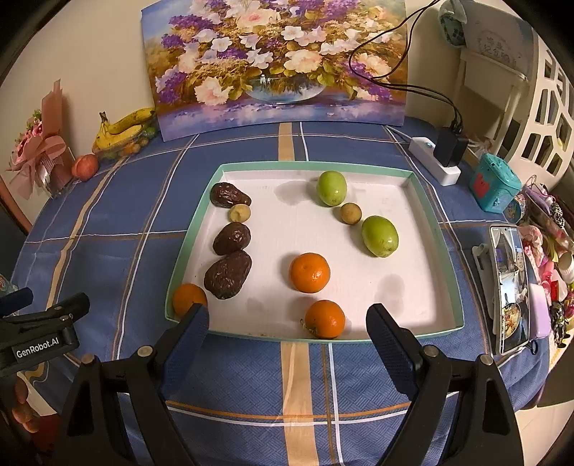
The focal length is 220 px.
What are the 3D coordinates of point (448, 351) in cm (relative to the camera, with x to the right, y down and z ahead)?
(17.0, 11.0, 16.5)

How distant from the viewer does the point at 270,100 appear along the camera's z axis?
396 millimetres

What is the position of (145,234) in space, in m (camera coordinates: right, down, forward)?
(-0.206, -0.016, 0.275)

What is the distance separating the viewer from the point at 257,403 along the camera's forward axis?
156mm

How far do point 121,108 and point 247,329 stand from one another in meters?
0.688

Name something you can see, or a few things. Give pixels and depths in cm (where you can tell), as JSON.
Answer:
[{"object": "small brown fruit", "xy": [350, 213], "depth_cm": 24.7}, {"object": "orange", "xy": [189, 297]}, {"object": "power strip", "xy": [433, 162], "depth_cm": 30.9}, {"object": "flower painting", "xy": [276, 64], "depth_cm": 33.9}, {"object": "small yellowish fruit", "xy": [239, 213], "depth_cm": 25.6}]

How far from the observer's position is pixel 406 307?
0.198 metres

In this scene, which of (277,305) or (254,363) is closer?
(254,363)

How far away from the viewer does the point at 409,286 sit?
0.690 feet

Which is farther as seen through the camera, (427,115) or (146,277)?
(427,115)

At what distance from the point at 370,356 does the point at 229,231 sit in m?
0.190

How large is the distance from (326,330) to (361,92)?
0.472 meters

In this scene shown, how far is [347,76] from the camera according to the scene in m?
0.350

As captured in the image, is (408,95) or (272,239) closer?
(272,239)

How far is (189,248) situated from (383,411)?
10.32 inches

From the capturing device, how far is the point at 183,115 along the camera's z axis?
40.4cm

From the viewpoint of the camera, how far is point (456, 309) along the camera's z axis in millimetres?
171

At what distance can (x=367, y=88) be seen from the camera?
0.364 meters
